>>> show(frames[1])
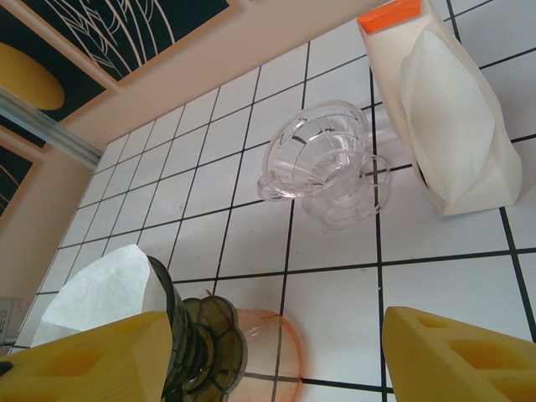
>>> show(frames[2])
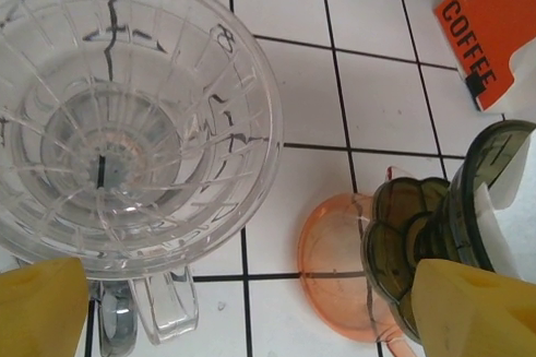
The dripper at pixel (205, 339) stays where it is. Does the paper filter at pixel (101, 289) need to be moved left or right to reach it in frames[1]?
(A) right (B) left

A

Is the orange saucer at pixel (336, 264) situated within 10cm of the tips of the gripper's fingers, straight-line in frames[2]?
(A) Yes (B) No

B

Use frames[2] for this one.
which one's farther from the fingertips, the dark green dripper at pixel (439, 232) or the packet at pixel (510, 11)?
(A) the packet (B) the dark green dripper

A

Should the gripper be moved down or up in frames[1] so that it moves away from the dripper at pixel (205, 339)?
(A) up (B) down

A

